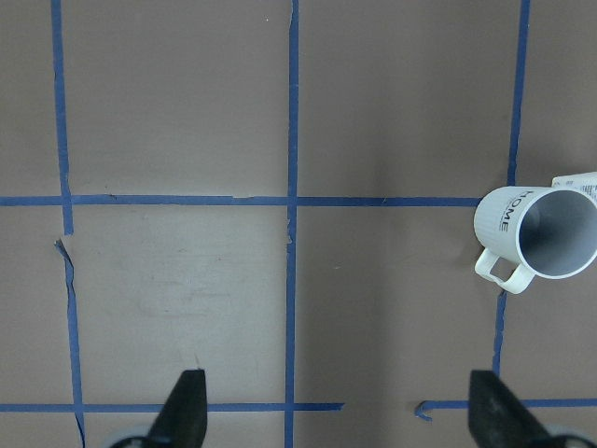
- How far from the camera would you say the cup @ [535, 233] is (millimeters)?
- approximately 471 millimeters
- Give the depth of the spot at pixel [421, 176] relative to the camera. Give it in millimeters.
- approximately 467 millimeters
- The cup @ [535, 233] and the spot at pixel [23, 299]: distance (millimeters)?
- approximately 563 millimeters
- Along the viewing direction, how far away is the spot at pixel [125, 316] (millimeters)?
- approximately 475 millimeters
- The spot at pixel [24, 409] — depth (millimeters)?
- approximately 486 millimeters
